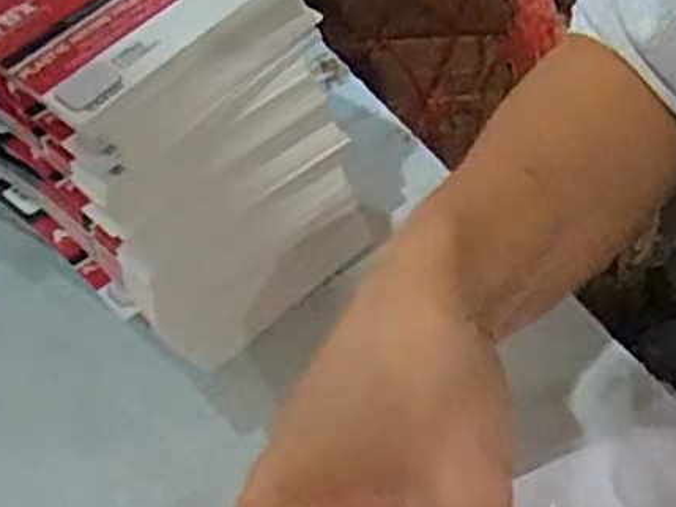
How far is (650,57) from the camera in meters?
0.340

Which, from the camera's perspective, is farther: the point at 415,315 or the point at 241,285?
the point at 241,285

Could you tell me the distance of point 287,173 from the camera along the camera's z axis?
0.383m

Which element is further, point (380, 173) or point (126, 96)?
point (380, 173)

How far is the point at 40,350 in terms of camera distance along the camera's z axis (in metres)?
0.418

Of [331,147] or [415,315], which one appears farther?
[331,147]

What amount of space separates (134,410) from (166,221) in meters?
0.091

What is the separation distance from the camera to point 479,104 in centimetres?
106.4

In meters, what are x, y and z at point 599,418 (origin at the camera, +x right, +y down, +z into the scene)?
(0.101, 0.063, 0.381)

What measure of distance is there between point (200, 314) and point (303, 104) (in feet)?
0.299

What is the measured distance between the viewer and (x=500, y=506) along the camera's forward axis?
233 millimetres

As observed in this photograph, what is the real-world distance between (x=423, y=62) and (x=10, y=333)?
68.6 cm

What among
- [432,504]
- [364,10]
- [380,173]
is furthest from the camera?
[364,10]

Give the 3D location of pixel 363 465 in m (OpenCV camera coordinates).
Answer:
(0.006, 0.050, 0.233)

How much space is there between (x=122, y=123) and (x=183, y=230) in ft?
0.173

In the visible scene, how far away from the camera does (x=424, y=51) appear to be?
101.5cm

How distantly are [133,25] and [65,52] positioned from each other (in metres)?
0.026

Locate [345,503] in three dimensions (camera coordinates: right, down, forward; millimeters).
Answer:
(2, 58, 231)

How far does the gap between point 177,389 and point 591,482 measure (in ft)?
0.552

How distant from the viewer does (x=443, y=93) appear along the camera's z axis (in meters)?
1.050

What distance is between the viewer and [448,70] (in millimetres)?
1035

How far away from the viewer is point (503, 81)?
104.7 cm

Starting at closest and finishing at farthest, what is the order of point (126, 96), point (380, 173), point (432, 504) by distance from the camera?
point (432, 504), point (126, 96), point (380, 173)
